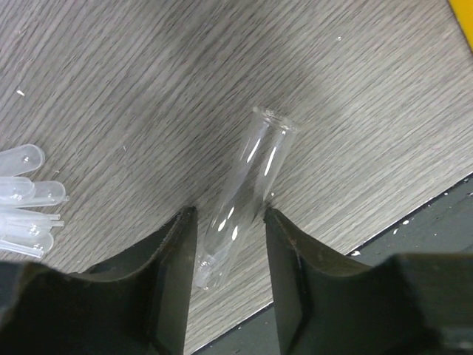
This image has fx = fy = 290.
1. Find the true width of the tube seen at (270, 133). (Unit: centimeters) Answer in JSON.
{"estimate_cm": 2.2}
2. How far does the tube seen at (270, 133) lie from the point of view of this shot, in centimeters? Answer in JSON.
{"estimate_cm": 13.3}
